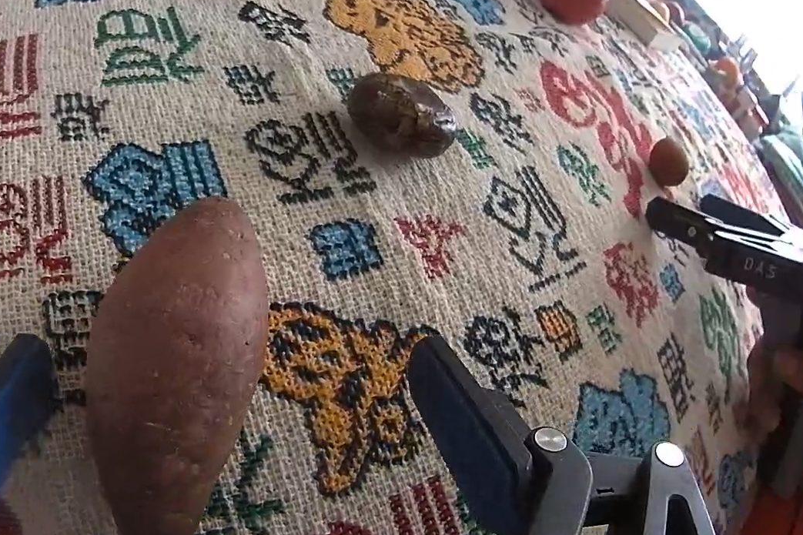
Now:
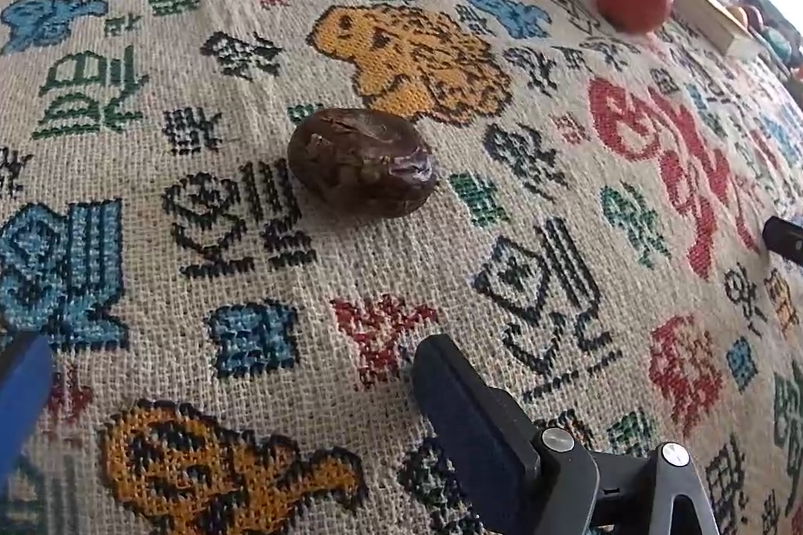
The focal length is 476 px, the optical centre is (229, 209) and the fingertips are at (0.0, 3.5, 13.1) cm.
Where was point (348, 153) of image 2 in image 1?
[407, 107]
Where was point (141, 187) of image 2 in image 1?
[224, 130]
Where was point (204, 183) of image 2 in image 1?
[276, 128]
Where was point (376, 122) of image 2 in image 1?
[409, 85]
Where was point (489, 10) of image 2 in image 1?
out of view
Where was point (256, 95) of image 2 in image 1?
[300, 58]
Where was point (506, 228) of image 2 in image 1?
[497, 171]
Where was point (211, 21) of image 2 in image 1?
out of view
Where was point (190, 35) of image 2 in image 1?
[225, 2]
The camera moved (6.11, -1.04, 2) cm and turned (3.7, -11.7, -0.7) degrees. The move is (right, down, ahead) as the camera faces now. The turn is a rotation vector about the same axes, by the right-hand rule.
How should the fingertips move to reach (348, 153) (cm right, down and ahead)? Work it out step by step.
In image 1: (407, 107)
Lens distortion: small
Without the rotation = (407, 107) rotated by (-3.7, 11.7, 0.7) degrees = (527, 133)
Disparity in x = 527 - 348 = 179 px
Pixels from centre = 527 - 229 = 298 px
Depth = (focal length * move right - pixels from centre * move ahead) / disparity = (476 * 6.11 - 298 * 2) / 179 = (2908.36 - 596) / 179 = 2312.36 / 179 = 12.9 cm
Right of the camera = (x - centre x) * depth / focal length = (348 - 229) * 12.9 / 476 = 3.2 cm
Down from the camera = (y - centre y) * depth / focal length = (153 - 209) * 12.9 / 476 = -1.5 cm
From the fingertips = (right, down, depth) - fingertips = (3.2, -1.5, 12.9) - (0.0, 3.5, 13.1) = (3.2, -5.0, -0.2) cm
Between the fingers? no
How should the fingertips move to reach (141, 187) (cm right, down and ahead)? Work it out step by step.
In image 1: (224, 130)
Lens distortion: small
Without the rotation = (224, 130) rotated by (-3.7, 11.7, 0.7) degrees = (323, 161)
Disparity in x = 323 - 141 = 182 px
Pixels from centre = 323 - 229 = 94 px
Depth = (focal length * move right - pixels from centre * move ahead) / disparity = (476 * 6.11 - 94 * 2) / 182 = (2908.36 - 188) / 182 = 2720.36 / 182 = 14.9 cm
Right of the camera = (x - centre x) * depth / focal length = (141 - 229) * 14.9 / 476 = -2.8 cm
Down from the camera = (y - centre y) * depth / focal length = (187 - 209) * 14.9 / 476 = -0.7 cm
From the fingertips = (right, down, depth) - fingertips = (-2.8, -0.7, 14.9) - (0.0, 3.5, 13.1) = (-2.8, -4.2, 1.8) cm
Between the fingers? no
